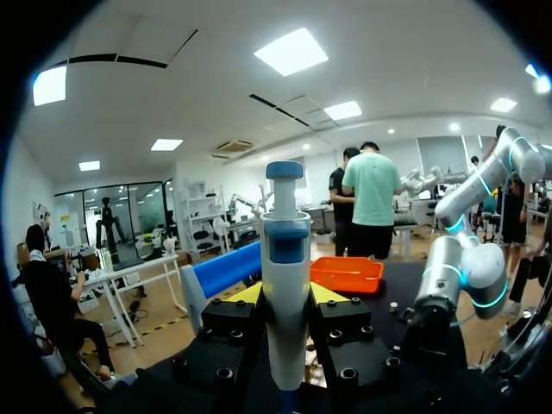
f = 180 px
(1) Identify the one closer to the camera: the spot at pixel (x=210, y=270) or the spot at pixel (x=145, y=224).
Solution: spot at pixel (x=210, y=270)
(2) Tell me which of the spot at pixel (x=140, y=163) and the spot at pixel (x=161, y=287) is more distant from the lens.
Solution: spot at pixel (x=140, y=163)
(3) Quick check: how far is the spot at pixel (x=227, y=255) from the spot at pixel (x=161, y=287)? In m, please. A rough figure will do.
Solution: 2.9
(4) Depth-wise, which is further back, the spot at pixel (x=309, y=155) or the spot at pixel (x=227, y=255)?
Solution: spot at pixel (x=309, y=155)
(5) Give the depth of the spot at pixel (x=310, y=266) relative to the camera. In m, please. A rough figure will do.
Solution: 0.7
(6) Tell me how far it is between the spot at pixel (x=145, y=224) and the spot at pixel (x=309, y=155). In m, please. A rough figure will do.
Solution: 5.7
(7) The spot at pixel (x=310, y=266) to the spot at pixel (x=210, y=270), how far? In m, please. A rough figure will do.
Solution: 0.5
